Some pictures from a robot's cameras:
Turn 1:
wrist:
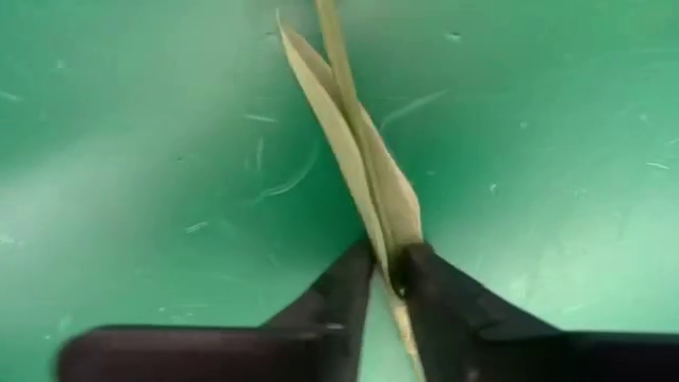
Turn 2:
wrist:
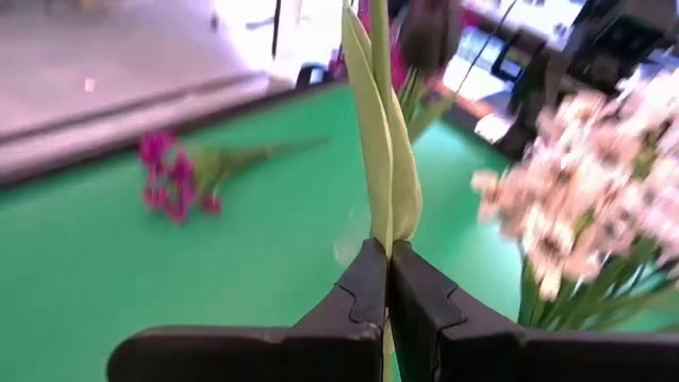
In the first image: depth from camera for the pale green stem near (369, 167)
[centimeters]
10.0 cm
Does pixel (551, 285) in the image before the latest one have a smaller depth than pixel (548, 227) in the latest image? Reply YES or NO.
YES
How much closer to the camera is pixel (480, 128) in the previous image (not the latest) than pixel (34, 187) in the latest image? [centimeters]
33.0 cm
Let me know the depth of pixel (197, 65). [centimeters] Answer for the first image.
9.5 cm
